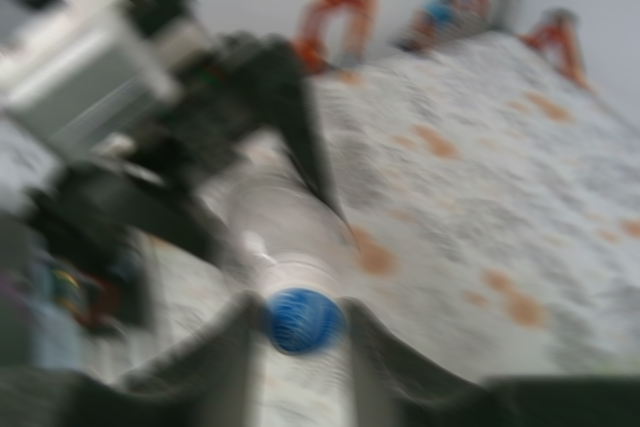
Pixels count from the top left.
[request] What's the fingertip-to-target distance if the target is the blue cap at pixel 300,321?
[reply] 0.7 cm.
